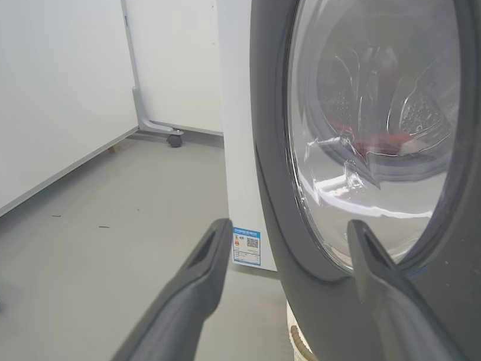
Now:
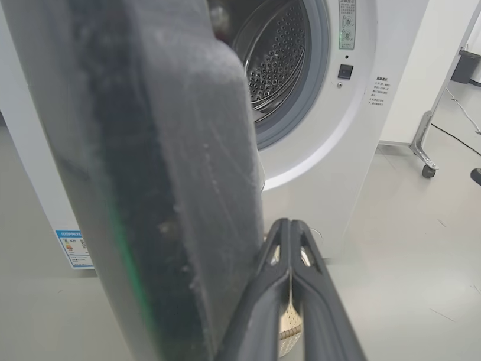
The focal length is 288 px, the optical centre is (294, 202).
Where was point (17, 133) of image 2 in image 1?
[230, 143]
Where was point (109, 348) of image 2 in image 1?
[253, 341]
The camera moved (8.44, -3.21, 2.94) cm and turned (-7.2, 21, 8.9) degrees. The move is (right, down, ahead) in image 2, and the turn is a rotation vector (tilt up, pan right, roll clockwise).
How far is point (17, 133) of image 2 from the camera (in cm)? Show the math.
In image 1: (230, 143)
Lens distortion: too large to triangulate
Estimated depth ~ 38.4 cm
